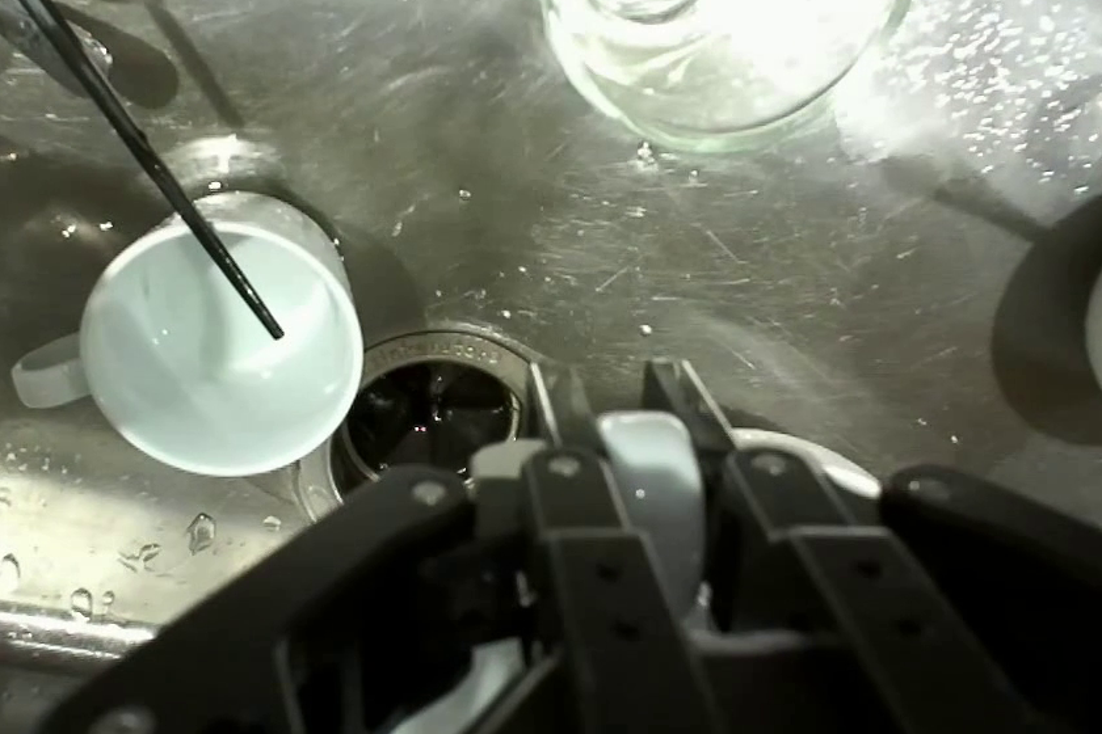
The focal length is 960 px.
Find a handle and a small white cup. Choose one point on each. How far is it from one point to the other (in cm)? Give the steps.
Handle: at (50, 378), depth ~ 30.8 cm
Small white cup: at (219, 397), depth ~ 31.5 cm
Gap in the image plane ~ 5.3 cm
Depth gap = 31.5 - 30.8 = 0.7 cm
Straight-line distance = sqrt(gap in the image plane**2 + depth gap**2) = sqrt(5.3**2 + 0.7**2) = 5.3 cm
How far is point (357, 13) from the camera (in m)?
0.332
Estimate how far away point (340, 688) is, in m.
0.105
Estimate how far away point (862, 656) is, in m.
0.083
